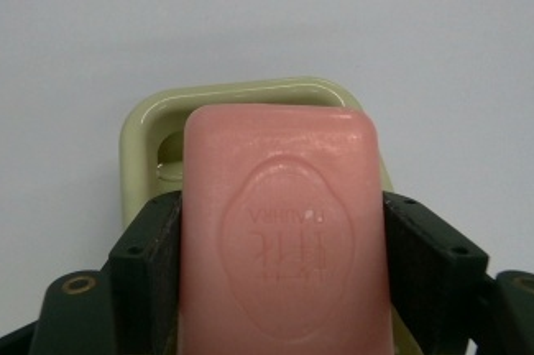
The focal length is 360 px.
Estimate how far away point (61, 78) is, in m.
0.16
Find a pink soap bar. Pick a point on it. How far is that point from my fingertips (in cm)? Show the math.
Where the fingertips would meet: at (272, 221), depth ≈ 11.4 cm
Pink soap bar: at (286, 318), depth ≈ 7.7 cm
Forward = object depth − fingertip depth = 7.7 − 11.4 = -3.7 cm
Right of the fingertips ≈ 0.0 cm
Down from the fingertips ≈ 1.9 cm
Distance = √(forward² + right² + down²) = √((-3.7)² + 0.0² + 1.9²) = 4.2 cm
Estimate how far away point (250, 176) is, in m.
0.08
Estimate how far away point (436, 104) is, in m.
0.17
